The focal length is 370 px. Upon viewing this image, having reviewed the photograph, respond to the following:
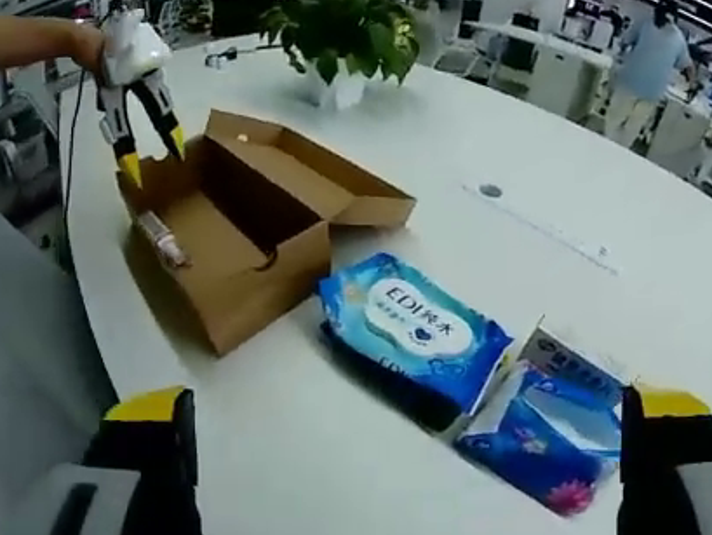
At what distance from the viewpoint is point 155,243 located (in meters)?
0.41

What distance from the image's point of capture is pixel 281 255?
331 mm

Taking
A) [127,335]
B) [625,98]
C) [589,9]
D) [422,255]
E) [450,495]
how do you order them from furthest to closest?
[589,9] > [625,98] > [422,255] > [127,335] > [450,495]

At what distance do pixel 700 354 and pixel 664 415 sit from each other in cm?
45.8

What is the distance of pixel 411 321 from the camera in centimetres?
33.0

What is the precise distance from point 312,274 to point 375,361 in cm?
12.2

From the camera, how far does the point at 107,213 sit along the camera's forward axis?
0.50 m

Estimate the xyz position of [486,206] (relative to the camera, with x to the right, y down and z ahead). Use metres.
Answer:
(0.202, -0.094, 0.540)

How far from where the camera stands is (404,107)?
2.717 feet

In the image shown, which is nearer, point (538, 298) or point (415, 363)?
point (415, 363)

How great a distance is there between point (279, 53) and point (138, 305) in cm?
123.1

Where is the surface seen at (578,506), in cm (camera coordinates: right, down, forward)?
(17.0, 20.4, 21.3)

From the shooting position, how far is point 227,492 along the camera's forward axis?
0.25 metres

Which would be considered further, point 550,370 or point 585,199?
point 585,199

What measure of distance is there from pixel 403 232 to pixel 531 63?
15.455 ft

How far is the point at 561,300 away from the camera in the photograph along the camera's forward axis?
0.40 meters

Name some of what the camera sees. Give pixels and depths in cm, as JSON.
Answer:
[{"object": "table", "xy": [545, 222], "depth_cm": 51.6}]

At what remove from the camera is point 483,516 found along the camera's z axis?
237 mm
